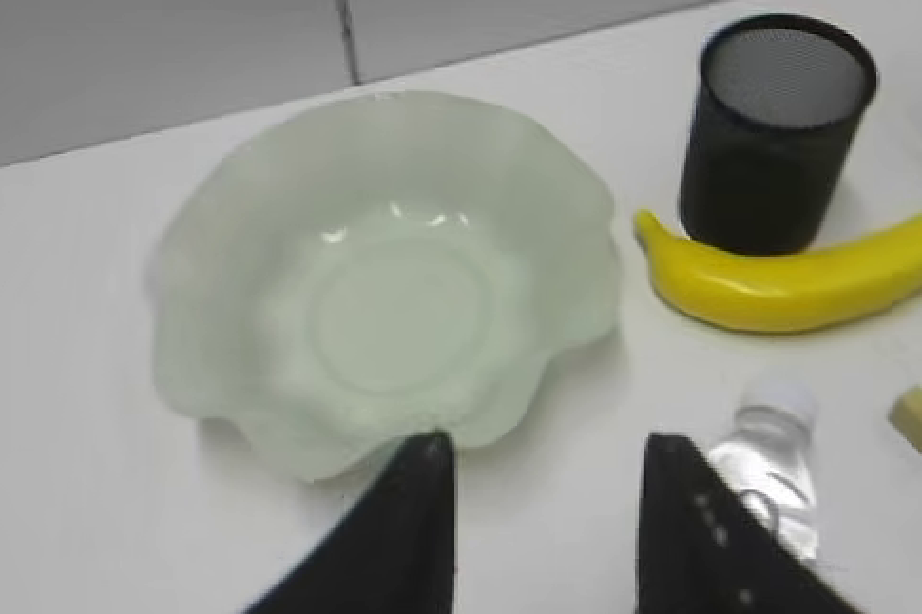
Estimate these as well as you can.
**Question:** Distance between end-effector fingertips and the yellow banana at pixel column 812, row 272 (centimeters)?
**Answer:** 35 centimeters from the fingertips.

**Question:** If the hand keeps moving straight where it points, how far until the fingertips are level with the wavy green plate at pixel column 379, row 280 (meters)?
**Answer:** Around 0.34 meters to go.

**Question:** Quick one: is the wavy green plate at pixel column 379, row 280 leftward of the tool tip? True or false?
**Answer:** True

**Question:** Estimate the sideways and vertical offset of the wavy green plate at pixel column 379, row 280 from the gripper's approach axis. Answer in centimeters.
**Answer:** Move the gripper 8 centimeters left and 11 centimeters down.

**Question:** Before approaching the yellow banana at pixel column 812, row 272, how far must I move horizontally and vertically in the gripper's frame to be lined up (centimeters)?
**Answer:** Aligning the claw with the yellow banana at pixel column 812, row 272 in the tool frame takes 13 centimeters right and 9 centimeters down.

